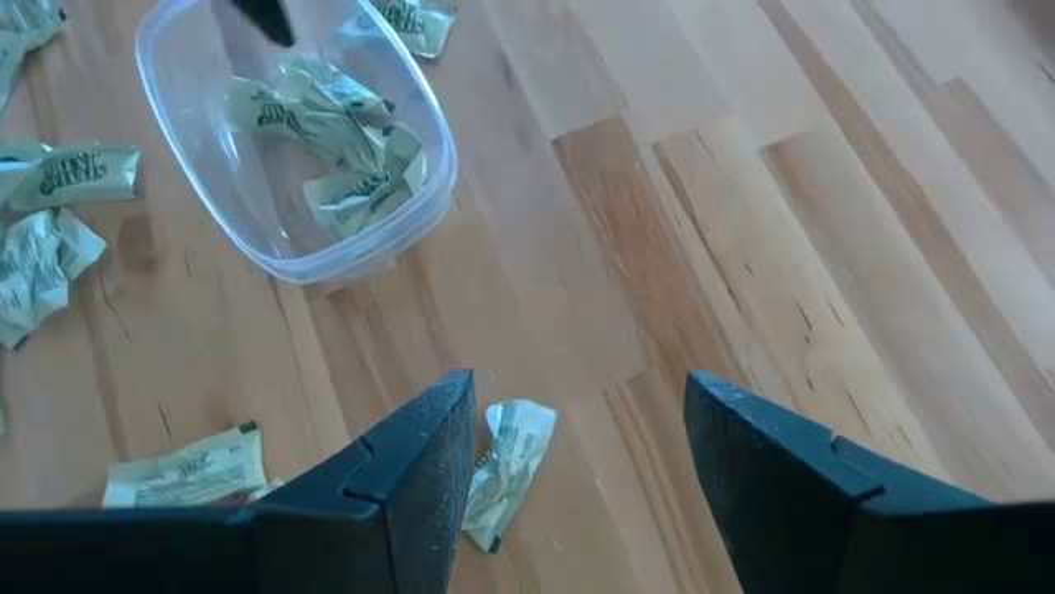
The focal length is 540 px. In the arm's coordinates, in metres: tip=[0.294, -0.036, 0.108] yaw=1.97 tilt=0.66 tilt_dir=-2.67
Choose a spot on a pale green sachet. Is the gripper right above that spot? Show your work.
Pale green sachet: pixel (75, 174)
Going straight down, the gripper lands at: (577, 426)
Error right in the picture: about -0.232 m
Error up in the picture: about 0.113 m
Picture right, in the arm's axes = (cos(yaw), sin(yaw)) = (cos(1.97), sin(1.97)) = (-0.389, 0.921)
Picture up, in the arm's axes = (-sin(yaw), cos(yaw)) = (-0.921, -0.389)
Move = error right * picture right + error up * picture up = -0.232 * (-0.389, 0.921) + 0.113 * (-0.921, -0.389) = (-0.014, -0.258) m
Target = tip + move = (0.294, -0.036) + (-0.014, -0.258) = (0.280, -0.294) m
Distance to move = sqrt((-0.014)^2 + (-0.258)^2) = 0.258 m
Lined up (within 0.02 m)? 0.258 >= 0.02, so no
